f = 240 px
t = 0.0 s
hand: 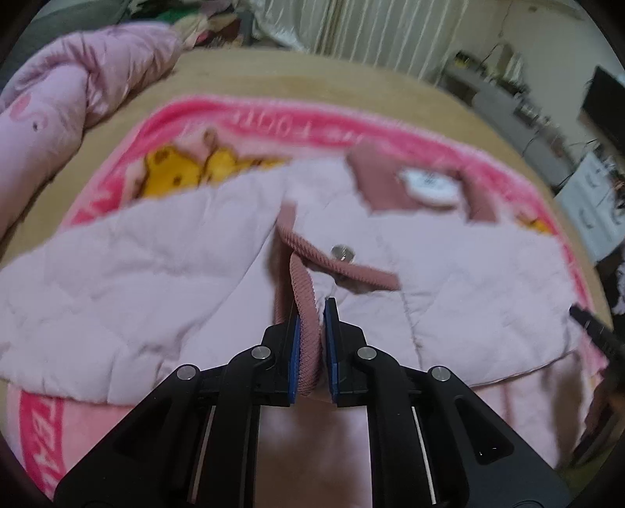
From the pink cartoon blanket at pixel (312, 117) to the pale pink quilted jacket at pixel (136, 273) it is 36.9 centimetres.
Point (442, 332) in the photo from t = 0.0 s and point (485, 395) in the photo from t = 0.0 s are 8.5 centimetres apart.
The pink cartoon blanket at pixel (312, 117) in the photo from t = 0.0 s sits 38.1 centimetres from the camera.
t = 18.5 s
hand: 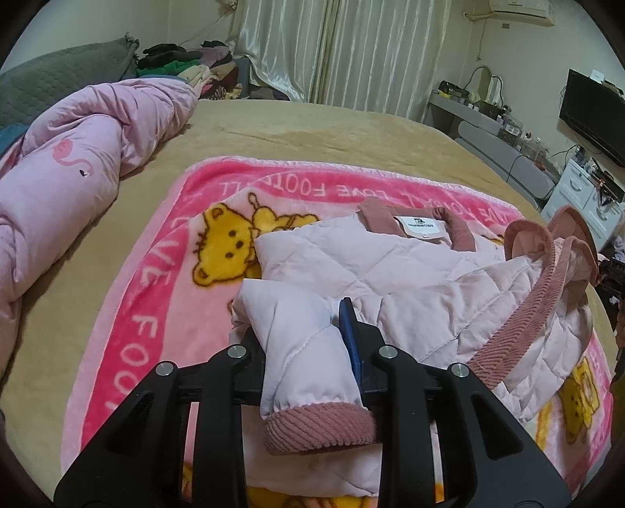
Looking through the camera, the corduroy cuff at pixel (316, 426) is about 5.6 centimetres away.
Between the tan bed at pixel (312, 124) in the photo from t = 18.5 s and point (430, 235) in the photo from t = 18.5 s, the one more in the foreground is point (430, 235) in the photo from t = 18.5 s.
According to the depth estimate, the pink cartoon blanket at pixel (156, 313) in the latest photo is 26.2 centimetres from the camera.
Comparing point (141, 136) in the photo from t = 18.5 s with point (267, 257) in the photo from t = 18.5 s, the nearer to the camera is point (267, 257) in the photo from t = 18.5 s.
